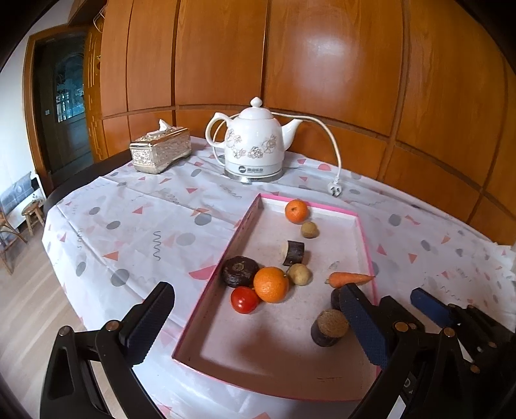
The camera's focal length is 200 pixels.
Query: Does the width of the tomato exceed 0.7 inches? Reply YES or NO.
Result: YES
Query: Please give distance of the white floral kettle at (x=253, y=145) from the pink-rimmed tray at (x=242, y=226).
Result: about 8.3 inches
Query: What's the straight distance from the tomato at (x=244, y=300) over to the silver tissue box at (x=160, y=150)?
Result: about 18.6 inches
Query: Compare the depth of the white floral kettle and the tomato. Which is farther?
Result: the white floral kettle
